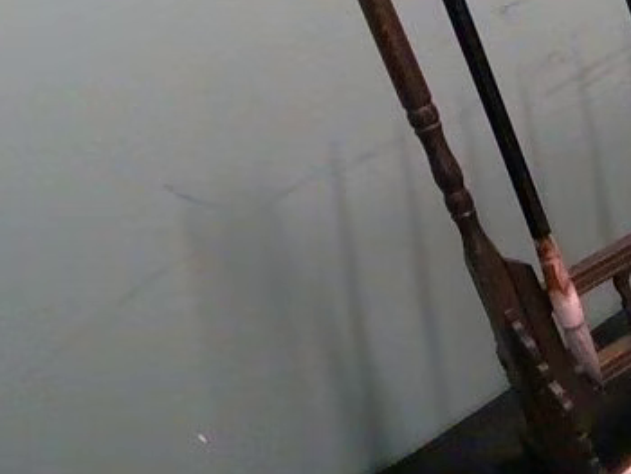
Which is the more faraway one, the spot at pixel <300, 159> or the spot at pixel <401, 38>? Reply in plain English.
Checking the spot at pixel <300, 159> against the spot at pixel <401, 38>, the farther from the camera turns out to be the spot at pixel <300, 159>.
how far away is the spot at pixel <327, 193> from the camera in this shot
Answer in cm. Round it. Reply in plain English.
The depth of the spot at pixel <327, 193> is 34 cm.
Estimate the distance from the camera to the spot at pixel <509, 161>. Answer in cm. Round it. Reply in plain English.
In this image, the depth of the spot at pixel <509, 161> is roughly 25 cm.
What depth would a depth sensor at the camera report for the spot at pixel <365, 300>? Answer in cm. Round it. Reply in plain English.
The distance between the camera and the spot at pixel <365, 300> comes out to 36 cm.
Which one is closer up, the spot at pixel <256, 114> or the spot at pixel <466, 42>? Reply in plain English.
Between the spot at pixel <256, 114> and the spot at pixel <466, 42>, the lens is nearest to the spot at pixel <466, 42>.
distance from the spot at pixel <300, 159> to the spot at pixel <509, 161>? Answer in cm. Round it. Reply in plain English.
A straight line from the spot at pixel <300, 159> to the spot at pixel <509, 161> would be 12 cm long.
